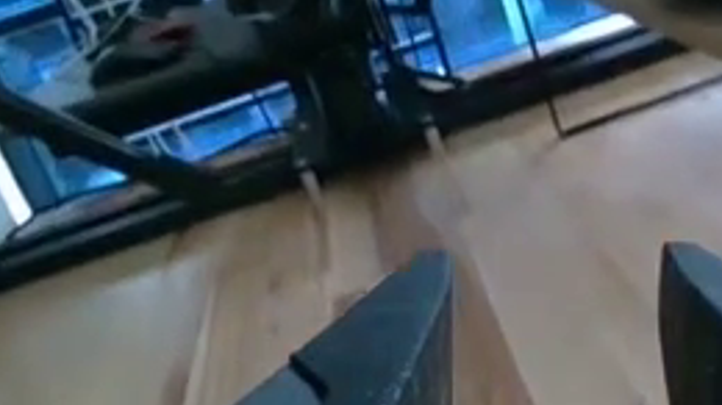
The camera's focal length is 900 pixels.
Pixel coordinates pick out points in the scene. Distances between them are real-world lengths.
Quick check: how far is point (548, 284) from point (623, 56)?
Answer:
13.7 in
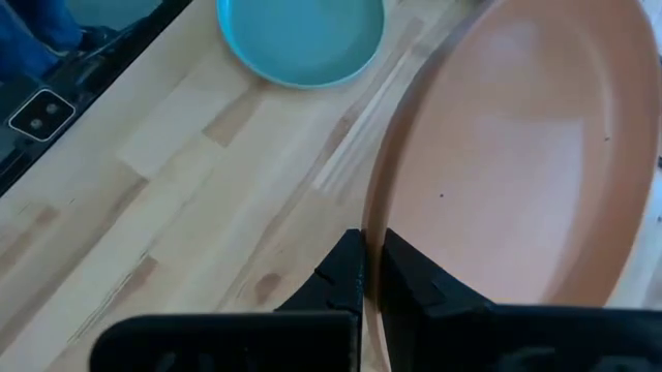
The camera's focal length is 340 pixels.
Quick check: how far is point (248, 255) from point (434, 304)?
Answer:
11.7 in
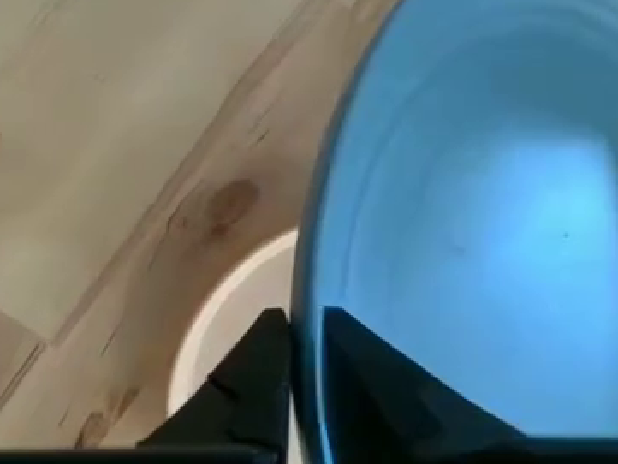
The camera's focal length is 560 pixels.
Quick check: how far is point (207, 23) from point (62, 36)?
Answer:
2.5 in
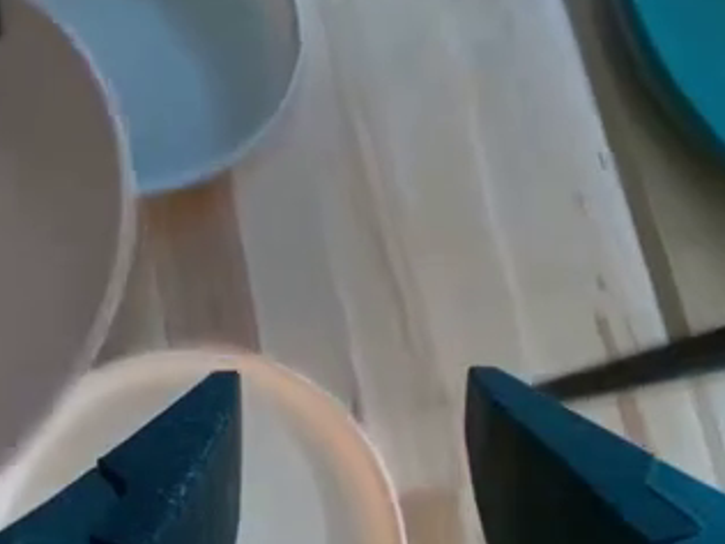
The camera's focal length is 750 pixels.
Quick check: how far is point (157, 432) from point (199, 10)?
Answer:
14.1 in
